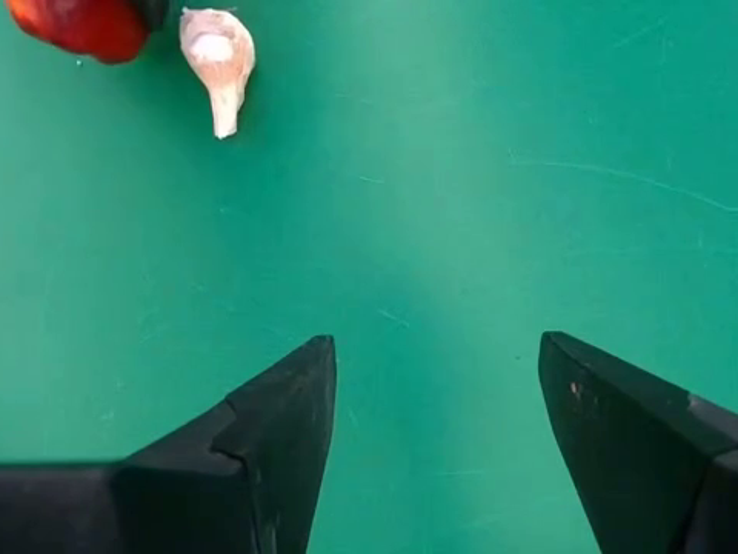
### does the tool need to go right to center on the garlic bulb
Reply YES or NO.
NO

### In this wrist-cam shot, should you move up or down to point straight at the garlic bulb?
up

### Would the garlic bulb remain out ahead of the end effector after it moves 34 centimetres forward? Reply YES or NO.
NO

